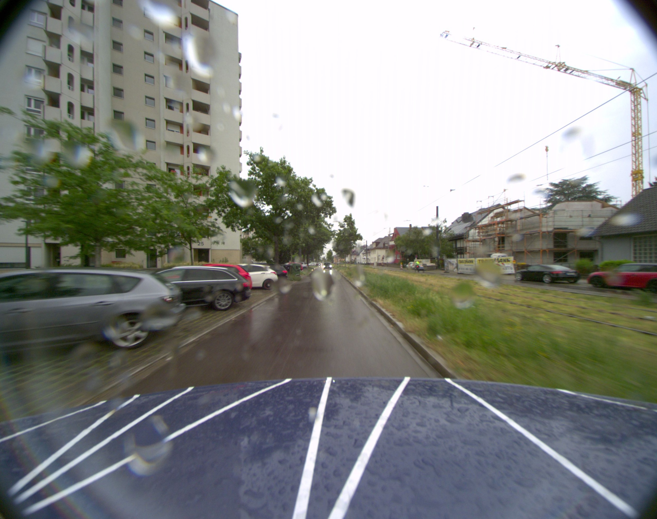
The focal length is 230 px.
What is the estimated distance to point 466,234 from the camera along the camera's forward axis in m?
40.3

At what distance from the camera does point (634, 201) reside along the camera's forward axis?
20933 millimetres

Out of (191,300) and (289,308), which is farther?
(289,308)

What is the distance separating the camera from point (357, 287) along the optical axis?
13.1 m

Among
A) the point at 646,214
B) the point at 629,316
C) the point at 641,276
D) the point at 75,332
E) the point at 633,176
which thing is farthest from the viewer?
the point at 633,176

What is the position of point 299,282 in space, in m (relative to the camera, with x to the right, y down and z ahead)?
(-2.58, 1.71, 19.40)

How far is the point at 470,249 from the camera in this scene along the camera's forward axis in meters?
40.3

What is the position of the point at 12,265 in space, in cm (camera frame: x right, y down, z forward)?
(-2713, 27, 1973)

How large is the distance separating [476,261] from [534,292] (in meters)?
15.0

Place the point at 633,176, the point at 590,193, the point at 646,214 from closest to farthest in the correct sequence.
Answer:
the point at 646,214
the point at 633,176
the point at 590,193

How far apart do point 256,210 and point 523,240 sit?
107ft

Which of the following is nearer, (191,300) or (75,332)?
(75,332)

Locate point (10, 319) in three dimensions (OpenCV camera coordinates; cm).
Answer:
(-462, 83, 334)

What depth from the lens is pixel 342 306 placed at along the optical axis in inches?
334

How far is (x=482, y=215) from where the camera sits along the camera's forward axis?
116ft

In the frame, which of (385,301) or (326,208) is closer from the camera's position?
(385,301)

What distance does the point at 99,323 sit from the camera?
12.6 ft

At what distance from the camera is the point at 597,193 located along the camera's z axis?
159 feet

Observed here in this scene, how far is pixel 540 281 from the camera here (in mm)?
17574

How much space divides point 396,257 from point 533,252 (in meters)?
46.2

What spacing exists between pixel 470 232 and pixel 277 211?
118 ft

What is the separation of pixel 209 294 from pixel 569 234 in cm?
3734

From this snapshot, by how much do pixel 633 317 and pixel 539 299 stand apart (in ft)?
9.35
